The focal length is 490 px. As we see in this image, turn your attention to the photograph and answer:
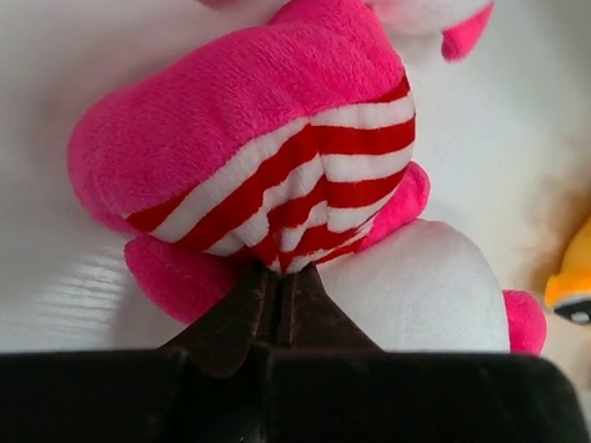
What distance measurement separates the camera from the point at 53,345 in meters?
0.160

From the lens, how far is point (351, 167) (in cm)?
12.5

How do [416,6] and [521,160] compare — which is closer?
[416,6]

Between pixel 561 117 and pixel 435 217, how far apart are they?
0.114 metres

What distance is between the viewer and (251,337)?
8.3 cm

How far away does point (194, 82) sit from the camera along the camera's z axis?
0.112 m

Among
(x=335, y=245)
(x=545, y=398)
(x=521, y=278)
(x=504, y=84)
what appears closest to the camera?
(x=545, y=398)

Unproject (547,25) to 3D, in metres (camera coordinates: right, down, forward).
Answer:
(0.136, -0.106, 0.256)

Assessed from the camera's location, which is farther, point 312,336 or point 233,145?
point 233,145

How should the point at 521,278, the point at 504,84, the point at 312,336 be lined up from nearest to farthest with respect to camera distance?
the point at 312,336
the point at 504,84
the point at 521,278

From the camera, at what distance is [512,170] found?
273mm

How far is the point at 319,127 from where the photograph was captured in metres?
0.118

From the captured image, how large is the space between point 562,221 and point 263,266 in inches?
10.62

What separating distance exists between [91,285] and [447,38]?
0.491 ft

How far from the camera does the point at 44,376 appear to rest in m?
0.033

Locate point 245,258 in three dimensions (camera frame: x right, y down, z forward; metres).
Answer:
(-0.013, 0.010, 0.129)

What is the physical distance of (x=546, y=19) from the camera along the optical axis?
0.253 metres

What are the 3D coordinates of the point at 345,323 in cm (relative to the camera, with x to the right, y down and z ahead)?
(0.9, 1.9, 8.9)

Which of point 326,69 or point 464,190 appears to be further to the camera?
point 464,190

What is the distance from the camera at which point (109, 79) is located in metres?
0.147

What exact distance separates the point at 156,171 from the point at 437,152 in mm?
162

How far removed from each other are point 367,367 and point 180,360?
0.015 meters
